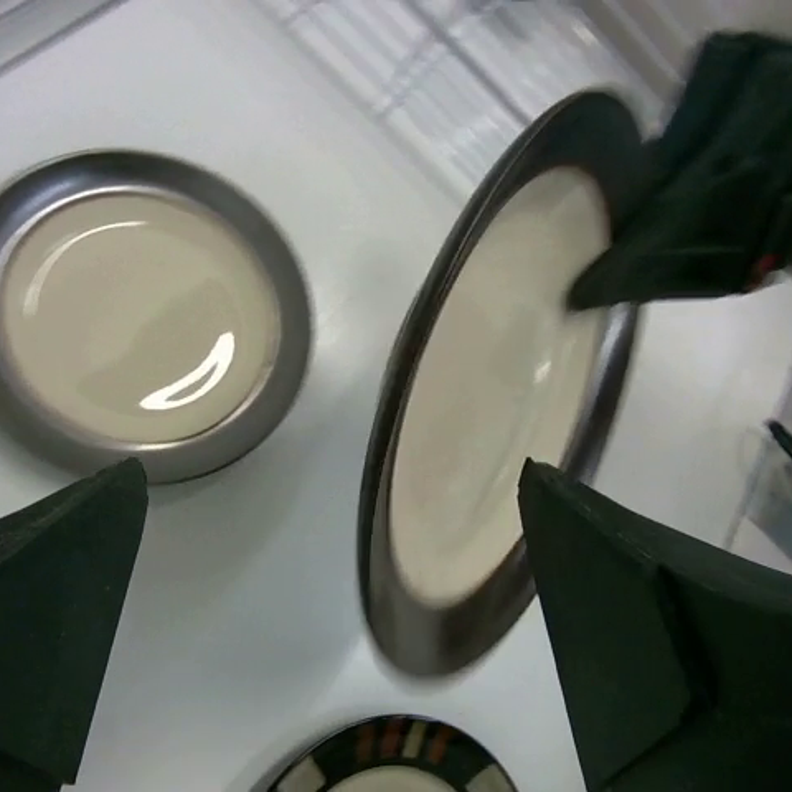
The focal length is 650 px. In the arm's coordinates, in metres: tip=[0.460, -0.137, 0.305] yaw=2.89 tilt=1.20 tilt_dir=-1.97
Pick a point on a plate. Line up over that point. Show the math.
Plate: pixel (131, 301)
Where the gripper would land: (185, 556)
Error right in the image: about -0.049 m
Error up in the image: about 0.161 m
Image right, in the arm's axes = (cos(yaw), sin(yaw)) = (cos(2.89), sin(2.89)) = (-0.969, 0.249)
Image up, in the arm's axes = (-sin(yaw), cos(yaw)) = (-0.249, -0.969)
Move = error right * image right + error up * image up = -0.049 * (-0.969, 0.249) + 0.161 * (-0.249, -0.969) = (0.007, -0.168) m
New position = tip + move = (0.460, -0.137) + (0.007, -0.168) = (0.467, -0.305) m
Length of the move = sqrt(0.007^2 + (-0.168)^2) = 0.168 m
Lined up to begin with (within 0.02 m)? 0.168 >= 0.02, so no
